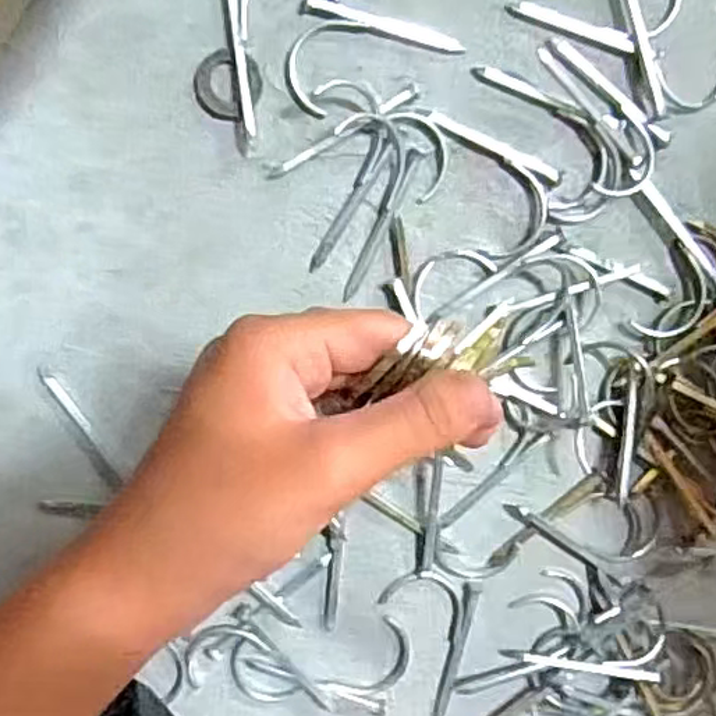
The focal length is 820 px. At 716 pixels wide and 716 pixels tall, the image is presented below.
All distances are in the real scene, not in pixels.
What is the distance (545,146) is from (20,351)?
0.230 m

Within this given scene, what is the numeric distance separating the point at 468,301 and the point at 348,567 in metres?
0.126

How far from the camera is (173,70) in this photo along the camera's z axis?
1.039 feet

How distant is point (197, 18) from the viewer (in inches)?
12.35

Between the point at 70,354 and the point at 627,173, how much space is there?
24.1 centimetres

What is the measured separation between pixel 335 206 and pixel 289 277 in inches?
1.36

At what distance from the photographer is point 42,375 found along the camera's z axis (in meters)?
0.330

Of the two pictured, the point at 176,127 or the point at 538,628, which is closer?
the point at 176,127

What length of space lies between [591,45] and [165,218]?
0.615ft

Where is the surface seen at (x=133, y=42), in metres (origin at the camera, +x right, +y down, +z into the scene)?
(-0.087, -0.122, 0.313)

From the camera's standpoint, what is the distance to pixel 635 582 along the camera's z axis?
37.2 cm

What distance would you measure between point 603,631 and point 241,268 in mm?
227

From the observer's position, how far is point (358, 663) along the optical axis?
14.38 inches

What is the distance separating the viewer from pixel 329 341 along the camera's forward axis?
0.239 m

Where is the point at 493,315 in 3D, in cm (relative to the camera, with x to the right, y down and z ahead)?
(5.8, -1.8, 34.8)

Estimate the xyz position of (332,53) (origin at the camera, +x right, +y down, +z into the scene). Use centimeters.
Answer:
(-1.0, -12.1, 32.3)

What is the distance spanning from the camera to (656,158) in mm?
345

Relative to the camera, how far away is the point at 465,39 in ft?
1.080

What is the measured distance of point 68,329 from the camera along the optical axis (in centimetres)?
32.8

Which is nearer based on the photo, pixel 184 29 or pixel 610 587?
pixel 184 29

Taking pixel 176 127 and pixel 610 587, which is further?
pixel 610 587
